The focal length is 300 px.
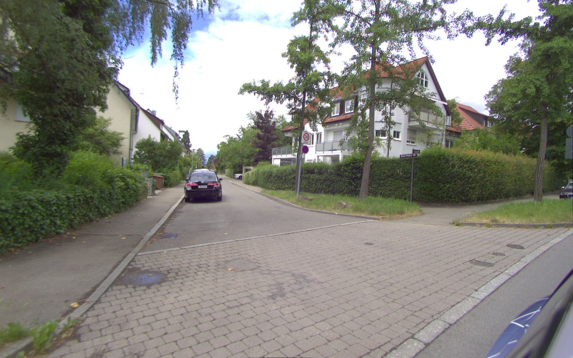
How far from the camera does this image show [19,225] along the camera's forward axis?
5.04 m

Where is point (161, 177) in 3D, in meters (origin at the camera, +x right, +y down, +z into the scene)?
(-8.97, 0.11, 21.95)

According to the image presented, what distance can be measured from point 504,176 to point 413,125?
1092 cm

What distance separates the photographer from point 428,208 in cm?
1332

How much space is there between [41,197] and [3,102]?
2600mm

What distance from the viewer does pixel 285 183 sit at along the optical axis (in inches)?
899

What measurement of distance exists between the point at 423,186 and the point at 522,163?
30.4 feet

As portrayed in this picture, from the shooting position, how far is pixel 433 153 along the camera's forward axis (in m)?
14.8

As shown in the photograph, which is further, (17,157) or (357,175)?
(357,175)

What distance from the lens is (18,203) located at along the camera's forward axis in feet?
16.3

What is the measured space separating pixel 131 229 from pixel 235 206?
5.54m

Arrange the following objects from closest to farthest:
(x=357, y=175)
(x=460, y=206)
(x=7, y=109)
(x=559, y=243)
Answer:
(x=7, y=109)
(x=559, y=243)
(x=460, y=206)
(x=357, y=175)

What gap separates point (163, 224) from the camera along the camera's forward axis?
8.39 metres

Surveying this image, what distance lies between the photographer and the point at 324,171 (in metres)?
19.6

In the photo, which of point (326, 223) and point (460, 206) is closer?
point (326, 223)

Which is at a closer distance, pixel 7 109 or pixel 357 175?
pixel 7 109

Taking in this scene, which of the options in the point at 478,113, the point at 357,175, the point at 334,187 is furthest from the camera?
the point at 478,113

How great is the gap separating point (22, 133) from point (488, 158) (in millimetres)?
18734

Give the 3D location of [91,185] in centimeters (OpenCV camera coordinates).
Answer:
(-492, 25, 760)

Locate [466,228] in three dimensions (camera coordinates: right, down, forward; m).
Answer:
(5.23, 1.45, 8.40)

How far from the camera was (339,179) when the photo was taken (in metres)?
18.4

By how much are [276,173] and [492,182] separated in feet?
46.4

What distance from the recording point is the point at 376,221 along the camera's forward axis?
30.8ft
